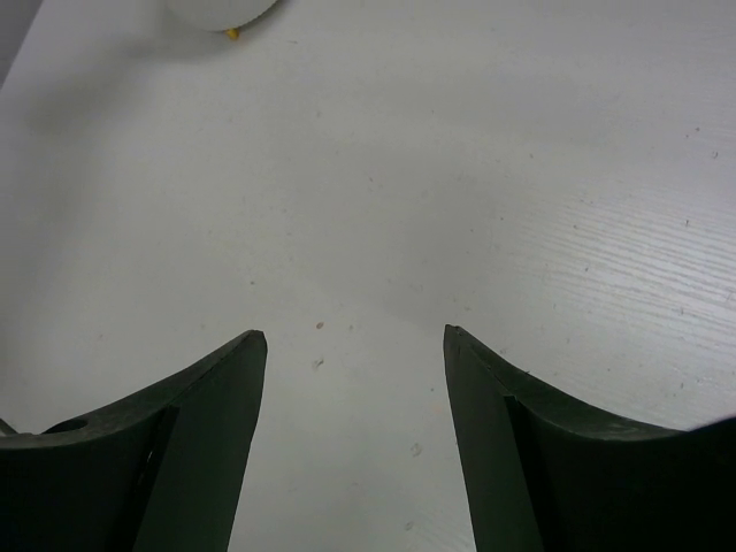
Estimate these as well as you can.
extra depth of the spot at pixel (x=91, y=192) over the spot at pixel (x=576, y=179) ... 16.0 cm
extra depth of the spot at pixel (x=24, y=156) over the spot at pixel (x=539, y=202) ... 20.6 cm
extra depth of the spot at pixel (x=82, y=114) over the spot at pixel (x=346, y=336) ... 15.9 cm
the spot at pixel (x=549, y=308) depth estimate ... 27.9 cm
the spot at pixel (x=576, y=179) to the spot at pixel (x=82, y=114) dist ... 49.3 cm
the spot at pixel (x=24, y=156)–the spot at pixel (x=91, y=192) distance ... 12.9 cm
